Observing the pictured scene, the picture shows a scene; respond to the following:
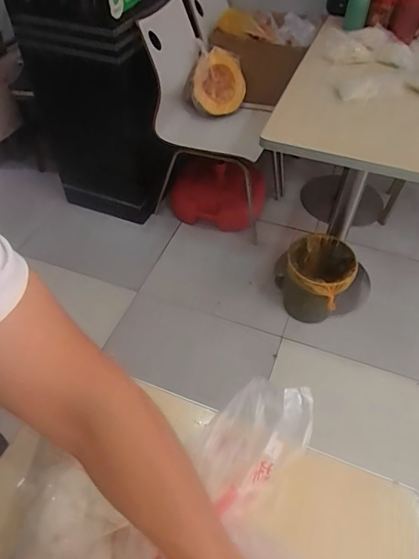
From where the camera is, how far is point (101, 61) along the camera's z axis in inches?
54.20

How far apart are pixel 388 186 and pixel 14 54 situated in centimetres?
174.8

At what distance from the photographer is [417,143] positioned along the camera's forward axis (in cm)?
137.5

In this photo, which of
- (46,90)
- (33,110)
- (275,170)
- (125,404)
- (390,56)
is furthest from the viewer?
(275,170)

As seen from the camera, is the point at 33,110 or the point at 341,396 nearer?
the point at 341,396

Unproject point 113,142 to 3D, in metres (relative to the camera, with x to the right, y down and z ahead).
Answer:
(-0.375, -0.532, 1.652)

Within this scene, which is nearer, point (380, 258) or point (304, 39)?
point (304, 39)

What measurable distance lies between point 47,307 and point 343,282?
1.238 m

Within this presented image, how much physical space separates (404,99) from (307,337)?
33.21 inches

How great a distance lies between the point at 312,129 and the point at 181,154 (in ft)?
1.720

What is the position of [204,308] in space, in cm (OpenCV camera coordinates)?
(-1.9, 11.3, 164.7)

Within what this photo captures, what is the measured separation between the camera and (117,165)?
5.706 feet

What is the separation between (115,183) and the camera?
1.817m

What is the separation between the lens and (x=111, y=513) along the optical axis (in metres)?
0.474

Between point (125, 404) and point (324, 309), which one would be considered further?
point (324, 309)

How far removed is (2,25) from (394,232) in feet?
6.322

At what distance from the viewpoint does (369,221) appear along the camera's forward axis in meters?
1.973

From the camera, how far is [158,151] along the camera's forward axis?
5.253 feet

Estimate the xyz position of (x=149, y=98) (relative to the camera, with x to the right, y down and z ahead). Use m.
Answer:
(-0.206, -0.614, 1.446)

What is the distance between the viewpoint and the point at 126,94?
1.430 meters

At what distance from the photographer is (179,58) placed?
5.323 feet

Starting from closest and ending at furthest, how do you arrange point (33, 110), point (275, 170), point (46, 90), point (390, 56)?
point (390, 56)
point (46, 90)
point (33, 110)
point (275, 170)

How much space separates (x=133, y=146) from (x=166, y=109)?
20.9cm
